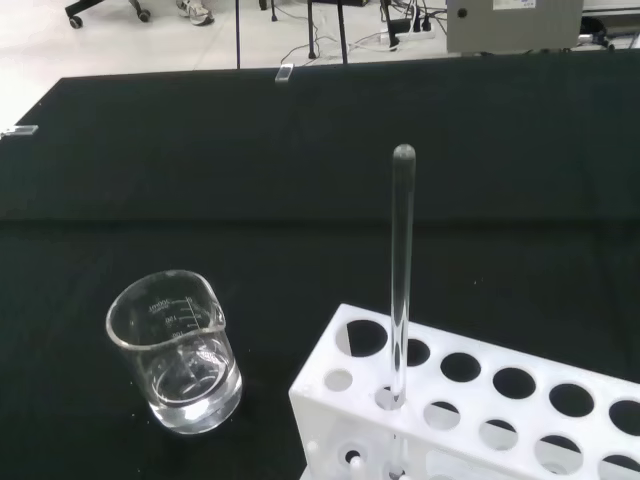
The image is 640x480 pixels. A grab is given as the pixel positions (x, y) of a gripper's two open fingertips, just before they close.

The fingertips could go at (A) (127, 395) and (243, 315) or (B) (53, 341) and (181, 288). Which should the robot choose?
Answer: A

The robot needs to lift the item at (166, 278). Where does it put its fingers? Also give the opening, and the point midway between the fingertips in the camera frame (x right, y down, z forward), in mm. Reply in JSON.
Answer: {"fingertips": [[105, 369], [236, 308]], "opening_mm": 90, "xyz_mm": [-99, 64, 403]}

